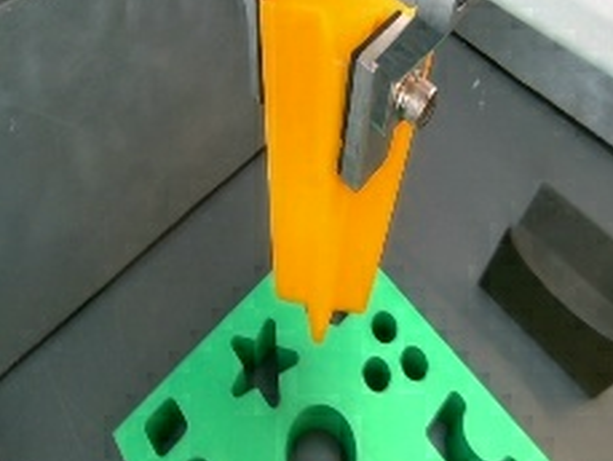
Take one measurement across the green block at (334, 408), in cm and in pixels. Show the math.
Real size ≈ 28.2 cm
Edge pixels: (137, 408), (501, 408)
Size in the image = 501 - 137 = 364 px
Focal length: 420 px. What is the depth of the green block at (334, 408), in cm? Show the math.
Distance = focal length × real size / size in the image = 420 × 28.2 / 364 = 32.5 cm
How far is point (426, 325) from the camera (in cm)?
35.2
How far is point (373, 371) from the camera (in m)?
0.351
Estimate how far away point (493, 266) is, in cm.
39.8
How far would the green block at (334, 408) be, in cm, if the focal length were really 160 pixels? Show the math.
Distance = focal length × real size / size in the image = 160 × 28.2 / 364 = 12.4 cm
